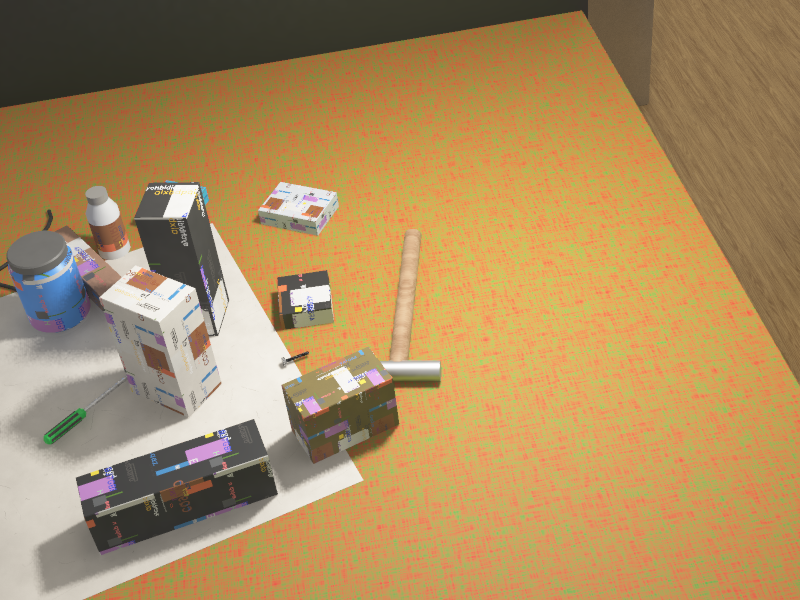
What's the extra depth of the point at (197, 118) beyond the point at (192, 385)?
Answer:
0.53 m
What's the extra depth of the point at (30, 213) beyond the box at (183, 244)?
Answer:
0.36 m
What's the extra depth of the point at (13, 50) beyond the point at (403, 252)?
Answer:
0.37 m
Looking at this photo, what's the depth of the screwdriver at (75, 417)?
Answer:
1.53 m
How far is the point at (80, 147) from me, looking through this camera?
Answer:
2.01 m
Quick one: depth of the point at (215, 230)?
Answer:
1.81 m
